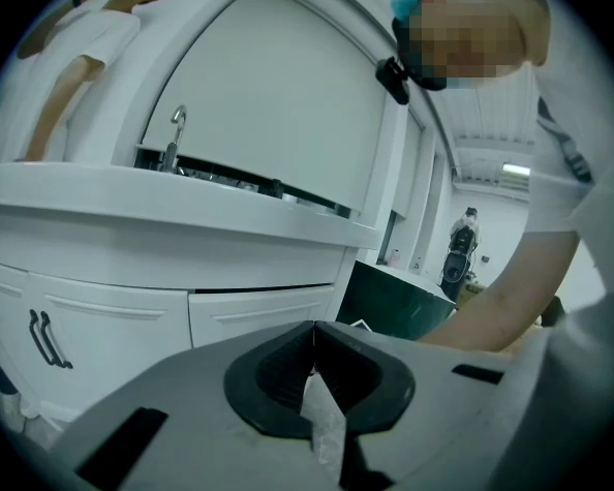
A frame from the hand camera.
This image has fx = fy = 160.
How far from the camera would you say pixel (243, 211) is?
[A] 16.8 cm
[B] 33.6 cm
[A]

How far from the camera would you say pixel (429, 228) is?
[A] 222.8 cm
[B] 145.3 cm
[A]

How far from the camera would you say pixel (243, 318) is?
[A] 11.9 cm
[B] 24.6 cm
[B]

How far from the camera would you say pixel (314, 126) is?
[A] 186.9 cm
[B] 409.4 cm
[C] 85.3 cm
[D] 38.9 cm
[C]

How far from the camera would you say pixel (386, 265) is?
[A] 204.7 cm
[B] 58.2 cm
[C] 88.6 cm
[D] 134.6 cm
[A]

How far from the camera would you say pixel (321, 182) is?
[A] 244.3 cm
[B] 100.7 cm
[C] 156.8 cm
[B]

